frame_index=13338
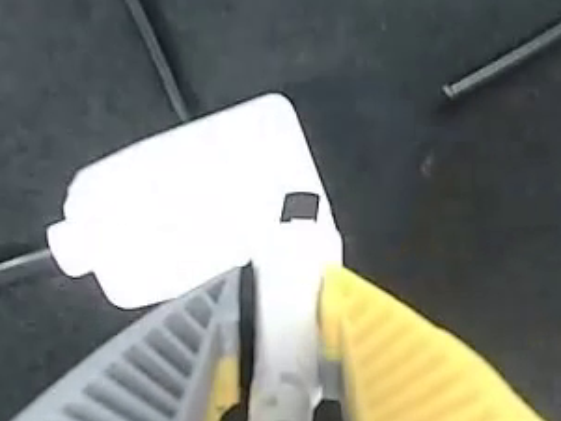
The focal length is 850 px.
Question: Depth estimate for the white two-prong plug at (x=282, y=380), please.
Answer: I'd say 12.8 cm.

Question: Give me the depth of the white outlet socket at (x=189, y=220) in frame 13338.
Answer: 17.5 cm.

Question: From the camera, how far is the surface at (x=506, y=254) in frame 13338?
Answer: It's 22.3 cm away.

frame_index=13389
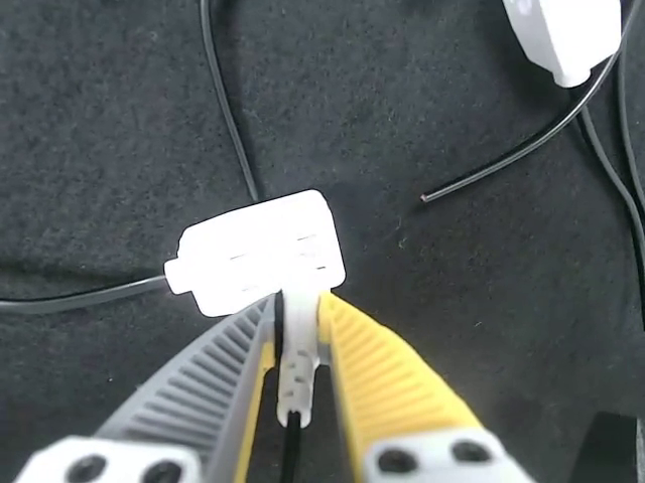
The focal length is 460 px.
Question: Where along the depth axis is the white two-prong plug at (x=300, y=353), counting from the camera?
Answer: 12.5 cm, roughly.

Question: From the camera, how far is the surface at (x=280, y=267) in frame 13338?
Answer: It's about 13.6 cm away.

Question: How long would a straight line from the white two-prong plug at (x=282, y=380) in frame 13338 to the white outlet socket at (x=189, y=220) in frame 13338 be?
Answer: Roughly 5.6 cm.

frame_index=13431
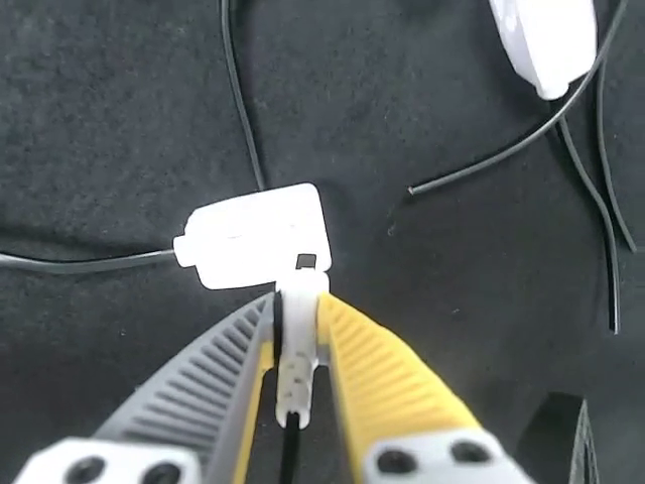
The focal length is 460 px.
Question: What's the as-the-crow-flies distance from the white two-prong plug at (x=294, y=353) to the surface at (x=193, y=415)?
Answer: Best guess: 4.4 cm.

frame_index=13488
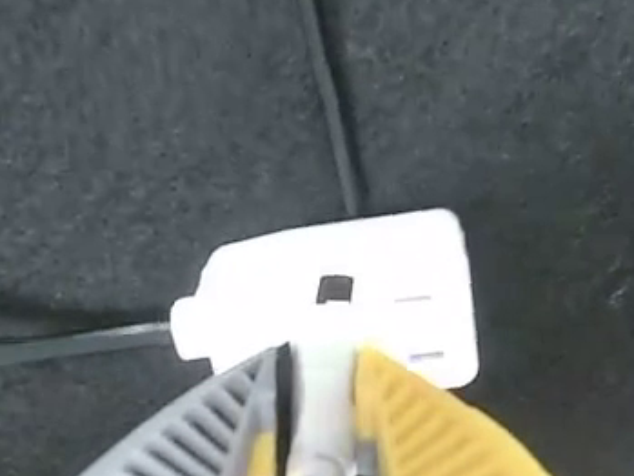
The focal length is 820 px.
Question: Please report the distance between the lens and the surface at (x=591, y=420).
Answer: Around 19.1 cm.

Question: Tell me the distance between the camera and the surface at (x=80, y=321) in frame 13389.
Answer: Approximately 16.4 cm.

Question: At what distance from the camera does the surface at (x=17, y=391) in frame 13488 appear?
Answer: 17.9 cm.

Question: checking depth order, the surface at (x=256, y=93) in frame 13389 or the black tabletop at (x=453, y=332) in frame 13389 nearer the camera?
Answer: The closer one is the surface at (x=256, y=93) in frame 13389.

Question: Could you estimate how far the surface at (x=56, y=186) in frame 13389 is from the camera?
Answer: It's about 14.7 cm away.

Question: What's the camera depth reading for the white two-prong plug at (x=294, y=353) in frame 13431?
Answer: 12.6 cm from the camera.

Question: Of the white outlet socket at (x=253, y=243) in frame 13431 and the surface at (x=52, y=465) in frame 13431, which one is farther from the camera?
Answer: It's the white outlet socket at (x=253, y=243) in frame 13431.

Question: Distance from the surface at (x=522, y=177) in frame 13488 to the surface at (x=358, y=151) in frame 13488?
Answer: Around 3.4 cm.

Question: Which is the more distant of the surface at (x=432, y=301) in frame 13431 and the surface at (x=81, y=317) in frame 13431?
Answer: the surface at (x=432, y=301) in frame 13431

